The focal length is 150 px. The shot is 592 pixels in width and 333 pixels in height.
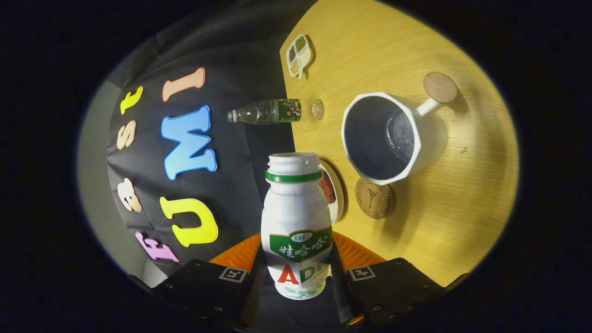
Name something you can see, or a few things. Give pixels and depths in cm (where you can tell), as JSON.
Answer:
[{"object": "cup", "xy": [389, 136], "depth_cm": 15.5}, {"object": "wooden table", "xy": [462, 207]}]

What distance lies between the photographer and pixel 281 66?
23.76 inches

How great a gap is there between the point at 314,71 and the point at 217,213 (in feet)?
2.382

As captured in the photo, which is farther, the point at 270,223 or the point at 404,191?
the point at 404,191

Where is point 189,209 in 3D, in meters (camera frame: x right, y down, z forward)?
(-0.526, 0.200, 0.559)

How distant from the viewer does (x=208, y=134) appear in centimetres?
56.4

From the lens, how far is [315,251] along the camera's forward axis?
96 millimetres

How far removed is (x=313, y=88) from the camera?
0.349 metres

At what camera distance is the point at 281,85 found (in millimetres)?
621

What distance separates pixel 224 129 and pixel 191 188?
0.345 metres

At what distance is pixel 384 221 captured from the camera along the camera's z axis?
0.233 m

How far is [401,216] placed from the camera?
0.195 m

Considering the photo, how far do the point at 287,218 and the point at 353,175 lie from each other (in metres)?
0.240

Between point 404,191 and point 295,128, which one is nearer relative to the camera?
point 404,191

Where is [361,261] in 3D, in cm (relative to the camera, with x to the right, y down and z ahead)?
(4.2, 7.0, 8.1)

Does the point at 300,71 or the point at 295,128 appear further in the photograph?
the point at 295,128

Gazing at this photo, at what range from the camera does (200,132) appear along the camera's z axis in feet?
1.809

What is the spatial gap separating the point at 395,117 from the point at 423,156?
8.6cm
